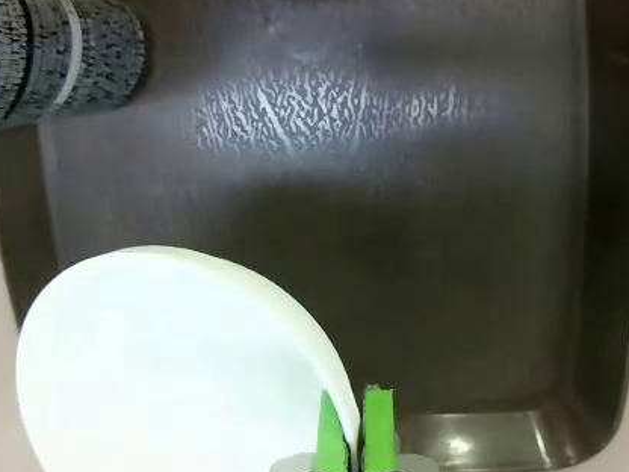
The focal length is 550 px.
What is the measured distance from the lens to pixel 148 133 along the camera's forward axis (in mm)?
247

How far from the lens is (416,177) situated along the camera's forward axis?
23.0cm

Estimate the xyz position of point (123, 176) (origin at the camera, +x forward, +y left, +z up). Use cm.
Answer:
(25.5, 9.2, 3.0)

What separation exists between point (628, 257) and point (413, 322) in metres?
0.101

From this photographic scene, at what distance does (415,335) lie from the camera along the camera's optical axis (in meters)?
0.250

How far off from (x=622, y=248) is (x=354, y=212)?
0.117 m

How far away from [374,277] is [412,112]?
0.075m

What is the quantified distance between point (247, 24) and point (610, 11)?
15.1 cm

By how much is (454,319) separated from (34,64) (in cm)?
20.2

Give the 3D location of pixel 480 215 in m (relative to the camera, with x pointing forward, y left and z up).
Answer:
(0.229, -0.071, 0.009)

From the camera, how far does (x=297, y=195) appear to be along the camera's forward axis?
0.243 metres

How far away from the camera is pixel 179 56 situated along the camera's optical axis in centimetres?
23.5

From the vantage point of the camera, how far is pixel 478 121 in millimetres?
218

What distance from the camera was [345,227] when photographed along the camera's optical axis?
243 millimetres

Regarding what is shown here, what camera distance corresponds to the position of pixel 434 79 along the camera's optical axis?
21.7 centimetres

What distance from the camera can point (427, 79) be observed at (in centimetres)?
21.8

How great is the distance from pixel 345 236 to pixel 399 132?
52mm

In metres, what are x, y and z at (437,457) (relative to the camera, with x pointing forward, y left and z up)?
(0.256, -0.062, -0.110)

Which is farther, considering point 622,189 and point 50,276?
point 50,276
